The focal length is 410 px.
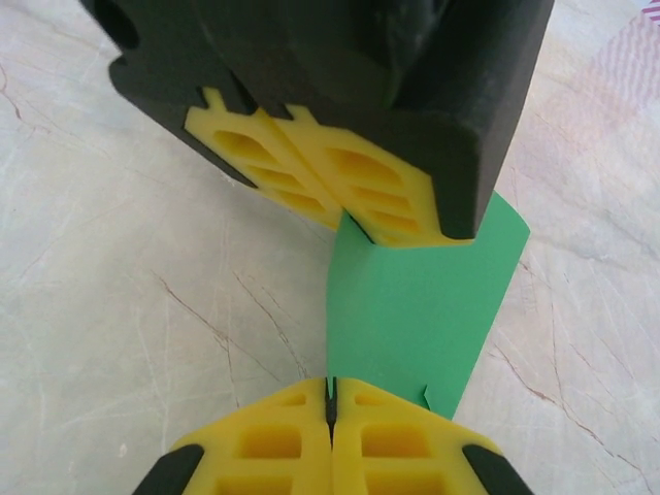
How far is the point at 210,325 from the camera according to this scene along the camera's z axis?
0.116 metres

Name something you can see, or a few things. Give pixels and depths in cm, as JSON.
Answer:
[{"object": "paper", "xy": [413, 309], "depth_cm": 13.8}]

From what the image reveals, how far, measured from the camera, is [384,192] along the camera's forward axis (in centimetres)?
6.4

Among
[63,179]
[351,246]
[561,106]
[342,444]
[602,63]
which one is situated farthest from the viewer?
[602,63]

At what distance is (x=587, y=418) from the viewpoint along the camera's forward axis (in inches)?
5.89

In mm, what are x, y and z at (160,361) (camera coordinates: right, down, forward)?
(-44, 30, 107)

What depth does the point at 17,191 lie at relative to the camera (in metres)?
0.113

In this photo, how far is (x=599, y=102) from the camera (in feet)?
0.914

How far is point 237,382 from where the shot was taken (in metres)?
0.112

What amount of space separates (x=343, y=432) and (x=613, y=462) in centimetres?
13.6

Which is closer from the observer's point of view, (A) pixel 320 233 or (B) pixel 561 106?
(A) pixel 320 233

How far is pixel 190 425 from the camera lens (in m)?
0.103

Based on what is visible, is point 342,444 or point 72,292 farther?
point 72,292

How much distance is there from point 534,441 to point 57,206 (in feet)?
0.554

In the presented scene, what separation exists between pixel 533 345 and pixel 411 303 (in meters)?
0.057

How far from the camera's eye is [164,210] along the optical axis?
12.7cm

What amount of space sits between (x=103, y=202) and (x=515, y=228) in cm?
16.3

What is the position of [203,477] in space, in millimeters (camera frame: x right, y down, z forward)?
(-17, 31, 55)
